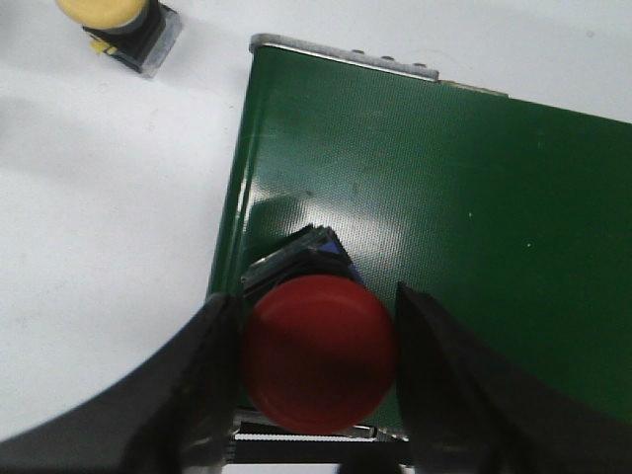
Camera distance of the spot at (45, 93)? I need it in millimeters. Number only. 261
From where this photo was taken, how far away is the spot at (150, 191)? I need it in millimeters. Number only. 265
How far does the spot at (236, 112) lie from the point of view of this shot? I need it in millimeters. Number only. 270
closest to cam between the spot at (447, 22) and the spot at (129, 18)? spot at (129, 18)
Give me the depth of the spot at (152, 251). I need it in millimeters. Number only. 265
